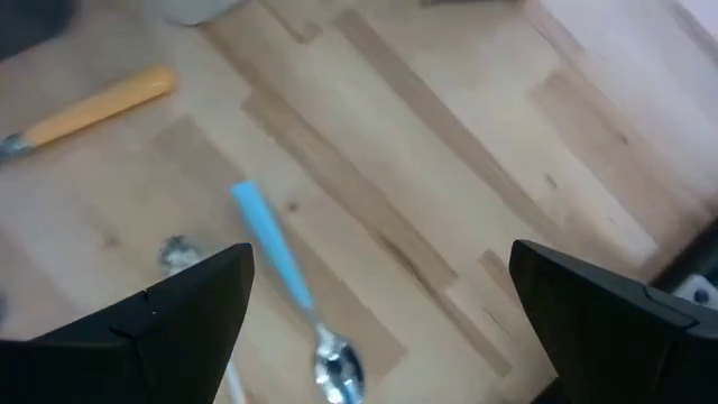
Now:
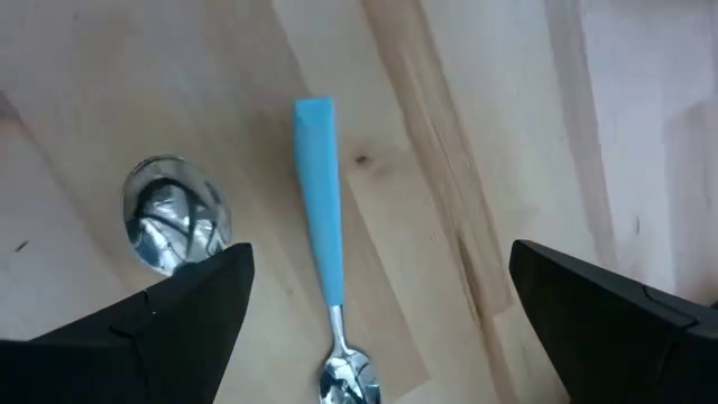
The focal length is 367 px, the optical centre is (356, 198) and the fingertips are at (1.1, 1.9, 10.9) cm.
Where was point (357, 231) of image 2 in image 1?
[309, 256]
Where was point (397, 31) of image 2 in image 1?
[284, 124]
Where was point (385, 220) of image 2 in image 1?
[324, 241]
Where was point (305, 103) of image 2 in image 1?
[238, 187]
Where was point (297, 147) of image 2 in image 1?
[243, 215]
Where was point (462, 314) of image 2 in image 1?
[414, 294]
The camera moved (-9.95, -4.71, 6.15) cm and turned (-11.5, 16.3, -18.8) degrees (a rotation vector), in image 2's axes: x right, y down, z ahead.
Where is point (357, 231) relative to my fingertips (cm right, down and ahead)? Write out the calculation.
In image 1: (309, 256)
Lens distortion: small
Corrected for the turn = (309, 256) rotated by (11.5, -16.3, 18.8) degrees = (192, 147)
Disparity in x = 192 - 357 = -165 px
Pixels from centre = 192 - 356 = -164 px
Depth = (focal length · move right - pixels from centre · move ahead) / disparity = (367 · (-9.95) - (-164) · 6.15) / (-165) = (-3651.65 - (-1008.6)) / (-165) = -2643.05 / (-165) = 16.0 cm
Right of the camera = (x - centre x) · depth / focal length = (357 - 356) · 16.0 / 367 = 0.0 cm
Down from the camera = (y - centre y) · depth / focal length = (231 - 198) · 16.0 / 367 = 1.4 cm
From the fingertips = (right, down, depth) - fingertips = (0.0, 1.4, 16.0) - (1.1, 1.9, 10.9) = (-1.1, -0.5, 5.1) cm
Between the fingers? no
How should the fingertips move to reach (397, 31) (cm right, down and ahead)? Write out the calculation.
In image 1: (284, 124)
Lens distortion: small
Corrected for the turn = (284, 124) rotated by (11.5, -16.3, 18.8) degrees = (205, -10)
Disparity in x = 205 - 397 = -192 px
Pixels from centre = 205 - 356 = -151 px
Depth = (focal length · move right - pixels from centre · move ahead) / disparity = (367 · (-9.95) - (-151) · 6.15) / (-192) = (-3651.65 - (-928.65)) / (-192) = -2723 / (-192) = 14.2 cm
Right of the camera = (x - centre x) · depth / focal length = (397 - 356) · 14.2 / 367 = 1.6 cm
Down from the camera = (y - centre y) · depth / focal length = (31 - 198) · 14.2 / 367 = -6.5 cm
From the fingertips = (right, down, depth) - fingertips = (1.6, -6.5, 14.2) - (1.1, 1.9, 10.9) = (0.5, -8.4, 3.3) cm
Between the fingers? no
